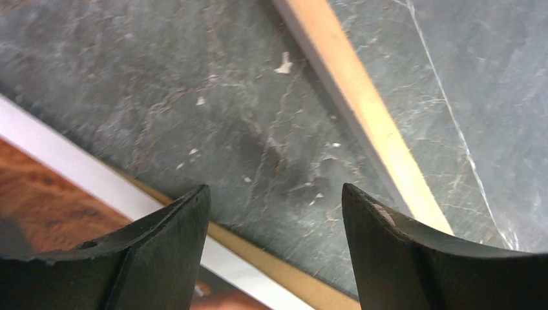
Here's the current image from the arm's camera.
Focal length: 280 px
Which is closer to the camera if you compare the point at <519, 112> and the point at <287, 56>? Reply in plain English.

The point at <287, 56>, by the look of it.

distance camera the point at <370, 192>
Reply in plain English.

Somewhere near 17 cm.

Camera-to-point at <490, 34> range? Reply in plain English.

16 cm or so.

